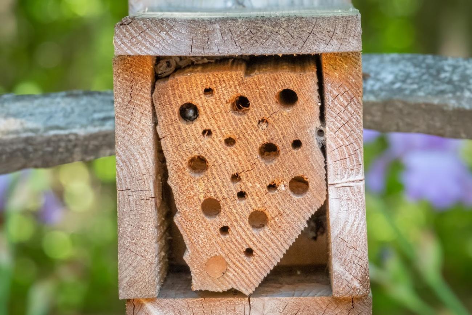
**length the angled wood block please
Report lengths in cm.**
About 13.8 cm

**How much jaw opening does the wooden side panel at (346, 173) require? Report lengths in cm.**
About 2.2 cm

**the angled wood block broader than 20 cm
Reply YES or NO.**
NO

